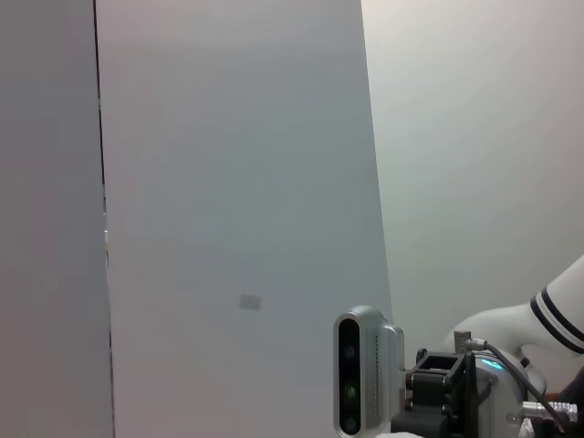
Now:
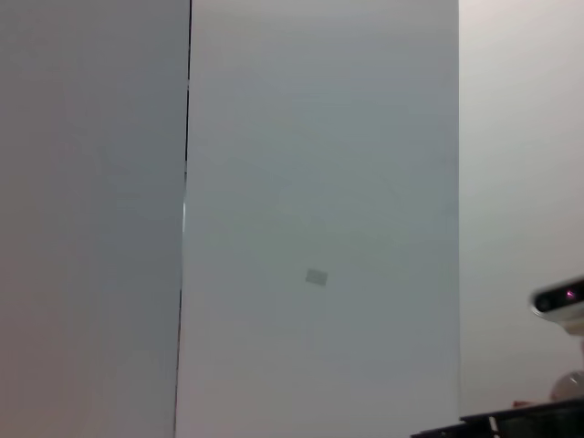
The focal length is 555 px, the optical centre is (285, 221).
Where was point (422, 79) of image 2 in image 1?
[334, 97]
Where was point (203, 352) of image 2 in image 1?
[139, 394]
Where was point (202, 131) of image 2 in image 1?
[118, 165]
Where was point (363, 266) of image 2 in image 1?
[296, 286]
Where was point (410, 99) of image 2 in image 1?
[324, 117]
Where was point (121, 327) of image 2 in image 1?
[45, 379]
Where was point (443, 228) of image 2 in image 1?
[369, 240]
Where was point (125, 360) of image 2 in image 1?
[53, 415]
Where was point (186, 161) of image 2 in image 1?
[104, 196]
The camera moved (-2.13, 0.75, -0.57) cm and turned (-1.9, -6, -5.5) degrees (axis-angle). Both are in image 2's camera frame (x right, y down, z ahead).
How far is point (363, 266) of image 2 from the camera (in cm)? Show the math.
In image 1: (296, 286)
Lens distortion: small
With the camera's turn undone = (296, 286) rotated by (1.9, 6, 5.5) degrees = (349, 271)
Shift in x = 349 − 363 = -14 px
Pixels from centre = 349 − 285 = 64 px
Depth = (focal length × move right − pixels from centre × move ahead) ÷ shift = (555 × (-2.13) − 64 × (-0.57)) ÷ (-14) = (-1182.15 − (-36.48)) ÷ (-14) = -1145.67 ÷ (-14) = 81.8 cm
